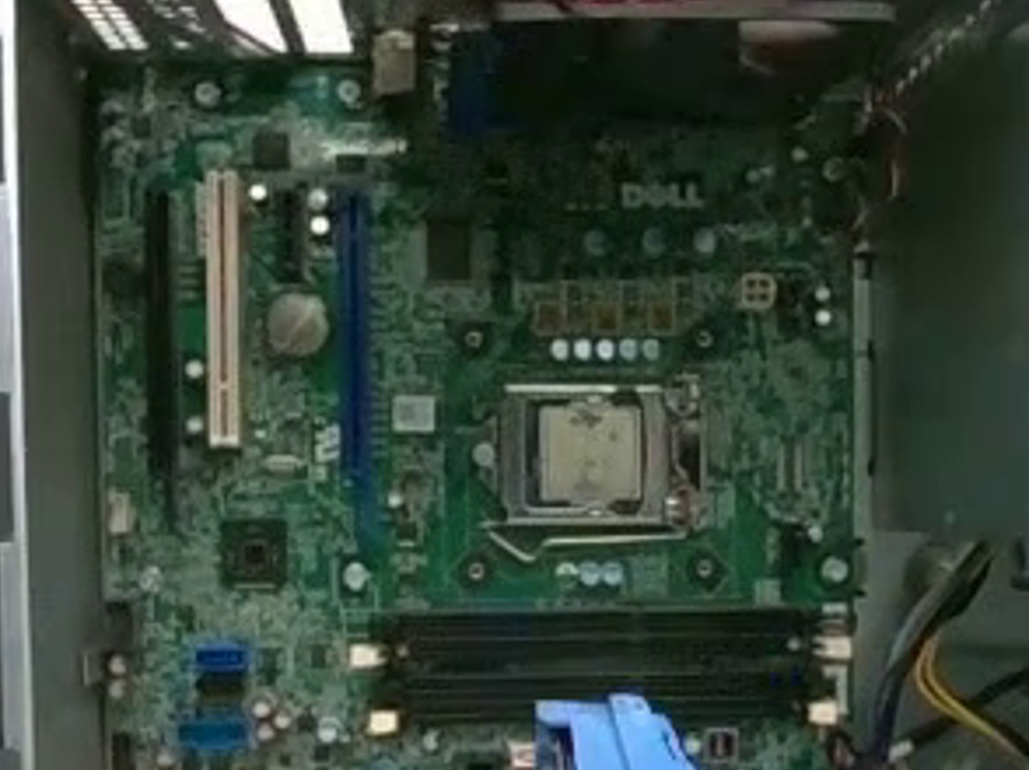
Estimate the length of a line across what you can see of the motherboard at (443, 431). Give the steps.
Real size ≈ 24.3 cm
Edge pixels: (102, 436), (851, 427)
Size in the image = √((851 - 102)² + (436 - 427)²) = 749 px
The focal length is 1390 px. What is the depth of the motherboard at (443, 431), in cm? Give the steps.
Distance = focal length · real size / size in the image = 1390 · 24.3 / 749 = 45.1 cm
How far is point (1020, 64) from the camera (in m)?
0.335
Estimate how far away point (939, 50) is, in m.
0.389
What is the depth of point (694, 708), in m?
0.452
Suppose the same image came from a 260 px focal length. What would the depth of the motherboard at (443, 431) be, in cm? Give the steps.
Distance = focal length · real size / size in the image = 260 · 24.3 / 749 = 8.4 cm
